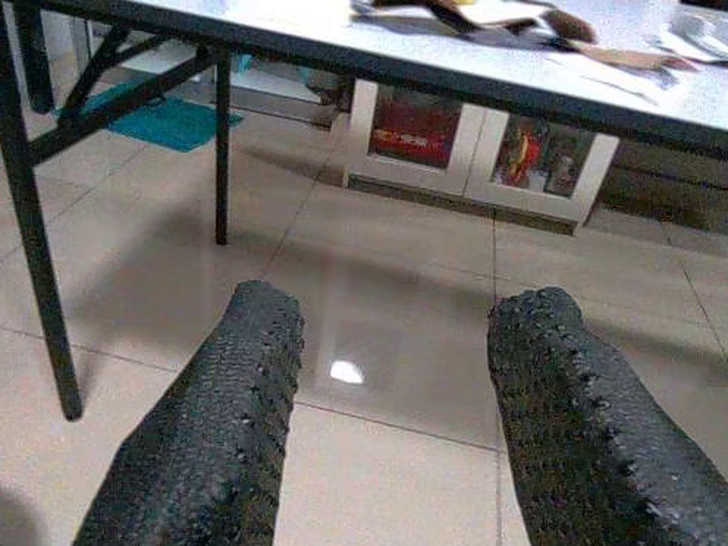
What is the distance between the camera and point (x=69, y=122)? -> 813 mm
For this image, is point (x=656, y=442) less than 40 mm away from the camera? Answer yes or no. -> No
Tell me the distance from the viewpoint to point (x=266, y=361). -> 77 mm
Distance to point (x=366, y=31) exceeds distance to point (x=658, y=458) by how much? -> 489 mm
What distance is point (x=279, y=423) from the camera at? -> 84 mm
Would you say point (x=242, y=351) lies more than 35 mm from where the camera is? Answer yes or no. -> Yes
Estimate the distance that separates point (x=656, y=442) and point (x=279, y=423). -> 48 mm
